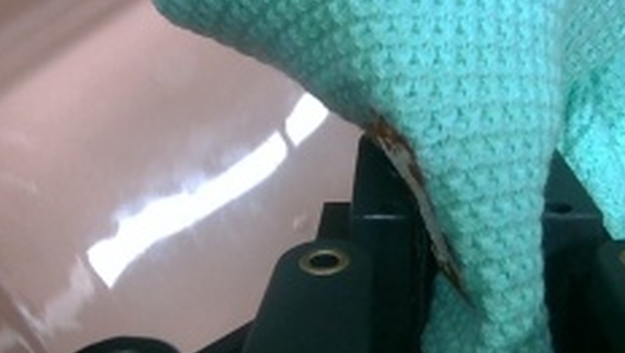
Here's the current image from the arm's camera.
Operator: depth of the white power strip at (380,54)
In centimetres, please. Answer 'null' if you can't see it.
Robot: null
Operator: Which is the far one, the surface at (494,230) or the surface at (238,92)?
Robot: The surface at (238,92) is deeper.
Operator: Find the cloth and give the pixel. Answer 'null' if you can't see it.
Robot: (470,101)
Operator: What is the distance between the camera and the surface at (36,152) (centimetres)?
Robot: That's 22.0 cm.
